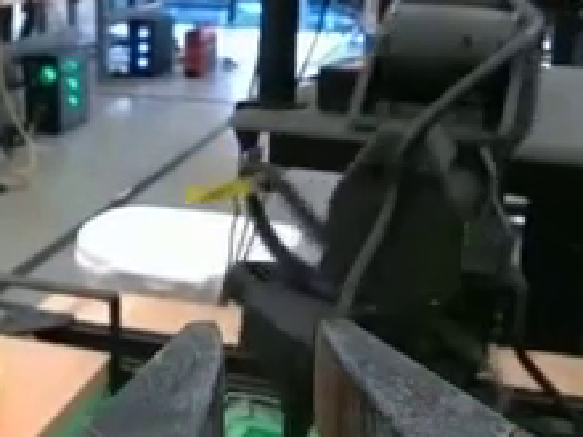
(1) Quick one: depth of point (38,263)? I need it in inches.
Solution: 108.2 in
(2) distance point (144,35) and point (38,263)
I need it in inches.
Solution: 98.7 in
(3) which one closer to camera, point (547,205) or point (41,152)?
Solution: Point (547,205)
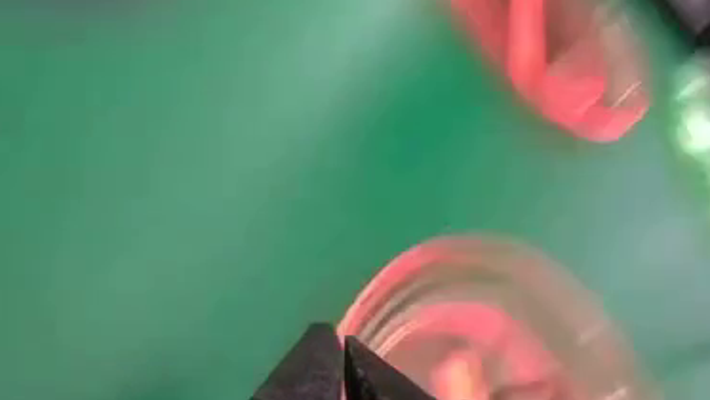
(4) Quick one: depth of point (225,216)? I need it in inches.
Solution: 6.3 in
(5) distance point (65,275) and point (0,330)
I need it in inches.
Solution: 0.7 in
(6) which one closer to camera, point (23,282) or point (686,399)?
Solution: Point (23,282)
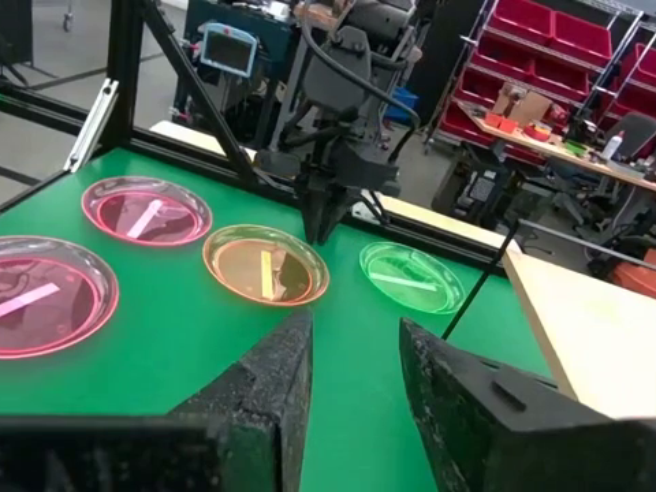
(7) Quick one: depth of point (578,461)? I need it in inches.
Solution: 1.8 in
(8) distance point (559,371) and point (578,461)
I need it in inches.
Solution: 12.0 in
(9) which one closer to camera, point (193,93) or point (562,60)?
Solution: Point (193,93)
